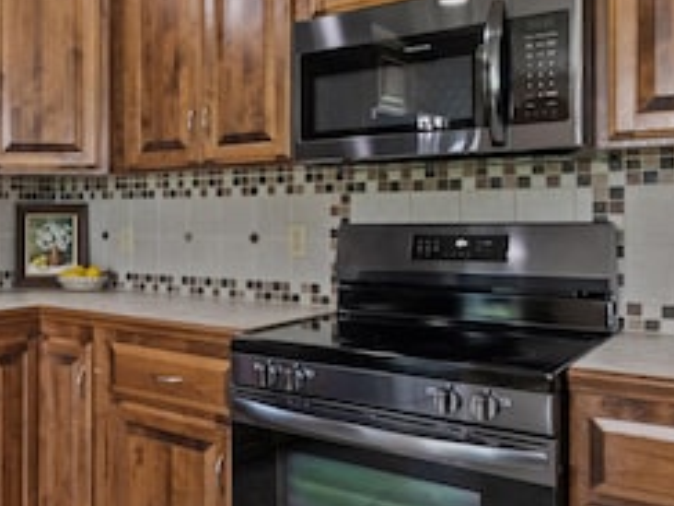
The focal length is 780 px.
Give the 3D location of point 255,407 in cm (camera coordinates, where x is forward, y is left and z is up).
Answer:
(201, 22, -39)

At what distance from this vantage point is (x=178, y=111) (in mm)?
2571

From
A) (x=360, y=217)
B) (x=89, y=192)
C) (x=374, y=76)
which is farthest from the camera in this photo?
(x=89, y=192)

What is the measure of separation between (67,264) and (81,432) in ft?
3.22

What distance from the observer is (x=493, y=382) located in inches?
67.1

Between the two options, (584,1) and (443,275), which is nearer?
(584,1)

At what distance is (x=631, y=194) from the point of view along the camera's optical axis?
226cm

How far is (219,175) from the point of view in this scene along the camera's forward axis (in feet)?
9.52

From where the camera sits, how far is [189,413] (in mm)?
2222

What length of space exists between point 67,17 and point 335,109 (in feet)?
3.70

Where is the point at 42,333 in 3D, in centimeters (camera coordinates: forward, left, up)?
(252, 100, -27)

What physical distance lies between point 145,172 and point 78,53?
0.49 m

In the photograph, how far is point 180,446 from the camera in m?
2.24

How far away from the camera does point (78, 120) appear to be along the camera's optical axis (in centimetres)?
267

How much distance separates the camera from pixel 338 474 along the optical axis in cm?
191

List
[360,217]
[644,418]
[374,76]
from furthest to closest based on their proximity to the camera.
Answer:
[360,217] → [374,76] → [644,418]

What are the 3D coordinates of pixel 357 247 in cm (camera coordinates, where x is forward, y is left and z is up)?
(256, -4, 2)

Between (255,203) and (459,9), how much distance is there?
1.08 metres

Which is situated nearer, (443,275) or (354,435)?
(354,435)

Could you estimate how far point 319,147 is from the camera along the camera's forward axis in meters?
2.24

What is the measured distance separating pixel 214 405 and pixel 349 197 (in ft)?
2.80

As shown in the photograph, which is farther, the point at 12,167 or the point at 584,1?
the point at 12,167

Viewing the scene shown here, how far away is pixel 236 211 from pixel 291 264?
0.31 meters
